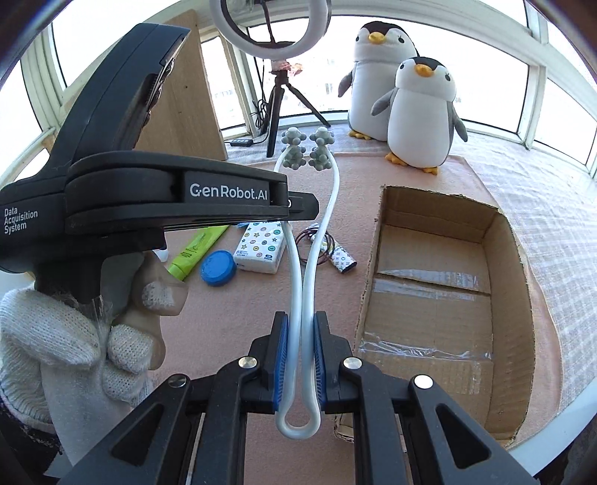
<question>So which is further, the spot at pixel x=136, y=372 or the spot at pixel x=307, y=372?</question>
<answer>The spot at pixel x=307, y=372</answer>
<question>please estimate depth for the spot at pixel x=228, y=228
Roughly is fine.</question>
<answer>340 mm</answer>
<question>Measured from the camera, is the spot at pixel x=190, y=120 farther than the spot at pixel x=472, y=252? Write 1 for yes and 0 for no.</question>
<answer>1</answer>
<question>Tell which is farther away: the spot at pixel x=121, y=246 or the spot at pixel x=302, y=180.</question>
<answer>The spot at pixel x=302, y=180</answer>
